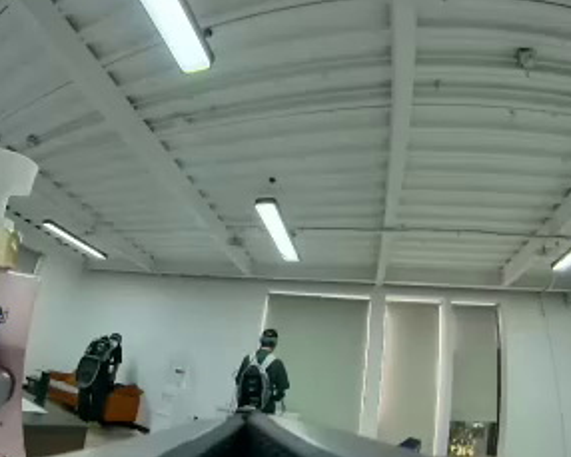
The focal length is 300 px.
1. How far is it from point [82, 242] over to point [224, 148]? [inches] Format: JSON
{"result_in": 112.4}
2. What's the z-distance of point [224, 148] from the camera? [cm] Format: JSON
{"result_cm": 261.4}
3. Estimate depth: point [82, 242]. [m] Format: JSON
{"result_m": 3.857}
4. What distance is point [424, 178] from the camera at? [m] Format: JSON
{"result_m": 2.631}
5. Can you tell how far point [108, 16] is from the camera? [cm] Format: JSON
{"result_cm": 156.0}
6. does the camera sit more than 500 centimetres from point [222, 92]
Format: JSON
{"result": false}
